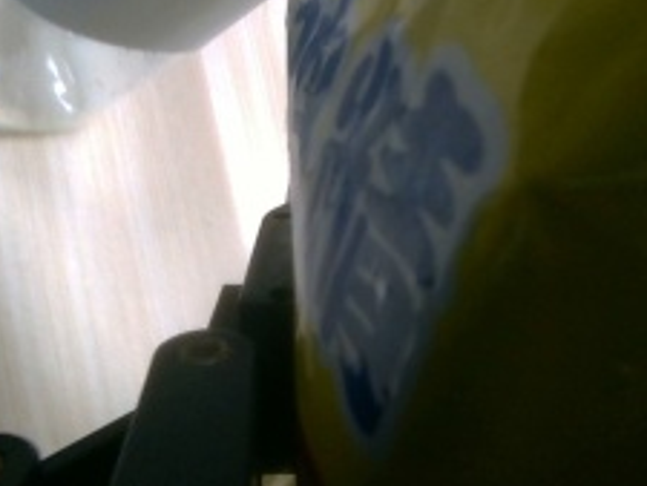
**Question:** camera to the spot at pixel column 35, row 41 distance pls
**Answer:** approximately 20.5 cm

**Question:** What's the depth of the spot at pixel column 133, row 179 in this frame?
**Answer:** approximately 22.5 cm

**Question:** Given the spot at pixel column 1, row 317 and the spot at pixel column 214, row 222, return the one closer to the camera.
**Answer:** the spot at pixel column 1, row 317

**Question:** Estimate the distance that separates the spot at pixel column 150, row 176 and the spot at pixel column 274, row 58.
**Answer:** approximately 10.7 cm

